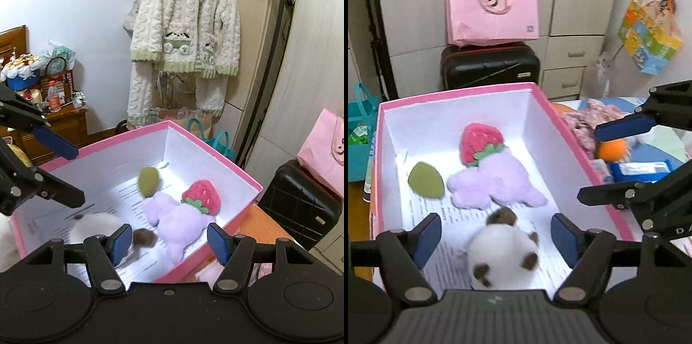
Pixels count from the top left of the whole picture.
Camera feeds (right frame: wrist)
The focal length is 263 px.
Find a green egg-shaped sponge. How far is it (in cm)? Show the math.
Position in the image: (425, 181)
Endpoints: (410, 171), (445, 192)
Size in the image = √((445 - 410)² + (192 - 171)²) = 41 px
Physical size ≈ 5.2 cm
Depth = focal length · physical size / size in the image = 263 · 5.2 / 41 = 33.4 cm
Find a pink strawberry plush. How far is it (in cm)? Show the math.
Position in the image: (478, 142)
Endpoints: (459, 152), (497, 129)
Size in the image = √((497 - 459)² + (152 - 129)²) = 44 px
Physical size ≈ 6.2 cm
Depth = focal length · physical size / size in the image = 263 · 6.2 / 44 = 37.1 cm
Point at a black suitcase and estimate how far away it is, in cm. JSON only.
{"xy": [490, 65], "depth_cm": 86.5}
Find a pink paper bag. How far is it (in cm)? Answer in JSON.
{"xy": [492, 13], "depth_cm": 80.8}
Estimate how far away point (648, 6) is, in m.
0.754
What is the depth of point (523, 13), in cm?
83.0
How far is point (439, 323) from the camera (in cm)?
4.6
